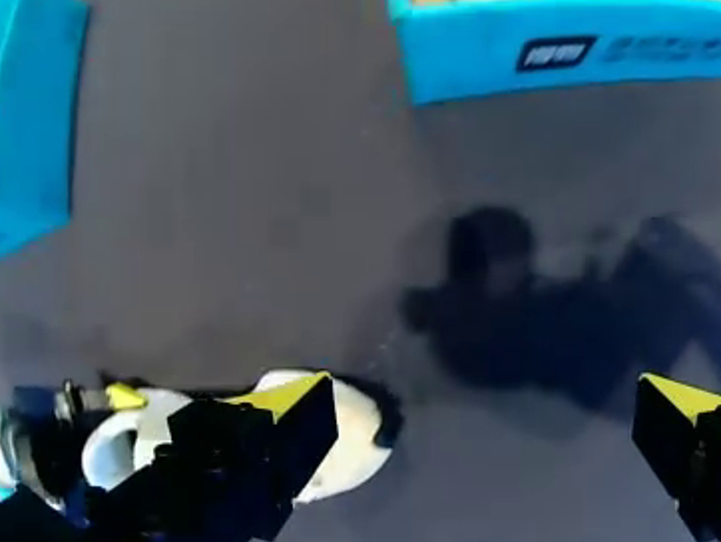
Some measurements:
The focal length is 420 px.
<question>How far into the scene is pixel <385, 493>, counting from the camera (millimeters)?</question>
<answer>349 mm.</answer>
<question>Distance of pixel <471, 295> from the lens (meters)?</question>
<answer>It's 0.33 m away.</answer>
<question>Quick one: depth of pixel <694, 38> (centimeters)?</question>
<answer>The camera is 20 cm from pixel <694, 38>.</answer>
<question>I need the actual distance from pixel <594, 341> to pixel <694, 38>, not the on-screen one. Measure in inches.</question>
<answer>Approximately 11 in.</answer>
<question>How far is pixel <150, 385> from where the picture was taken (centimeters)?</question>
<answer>It's about 39 cm away.</answer>
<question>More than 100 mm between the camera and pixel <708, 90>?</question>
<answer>Yep.</answer>
